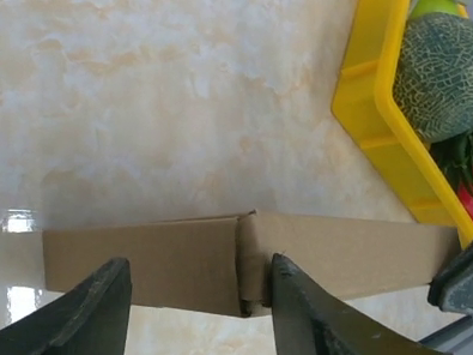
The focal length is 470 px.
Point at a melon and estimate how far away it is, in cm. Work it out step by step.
Position in the image: (450, 74)
Opposite edges: (437, 141), (462, 17)
Apparent size = √((462 − 437)² + (141 − 17)²) = 126 px
Physical size ≈ 10.9 cm
Depth = focal length × physical size / apparent size = 470 × 10.9 / 126 = 40.7 cm
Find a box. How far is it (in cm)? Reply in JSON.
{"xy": [153, 264], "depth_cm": 17.3}
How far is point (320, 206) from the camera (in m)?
0.42
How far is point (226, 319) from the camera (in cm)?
32.7
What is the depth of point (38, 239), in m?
0.24
